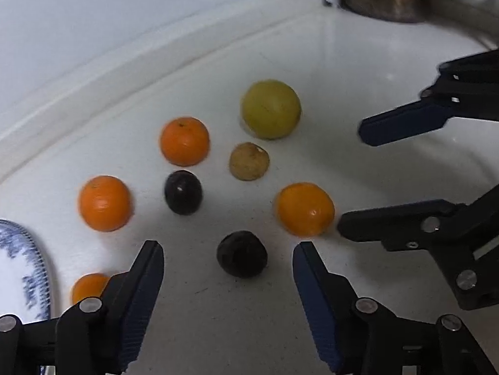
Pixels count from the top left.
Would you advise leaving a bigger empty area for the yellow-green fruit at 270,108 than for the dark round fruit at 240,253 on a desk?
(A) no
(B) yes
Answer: B
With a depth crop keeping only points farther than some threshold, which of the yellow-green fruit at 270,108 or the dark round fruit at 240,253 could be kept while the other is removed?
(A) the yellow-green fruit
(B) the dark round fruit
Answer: A
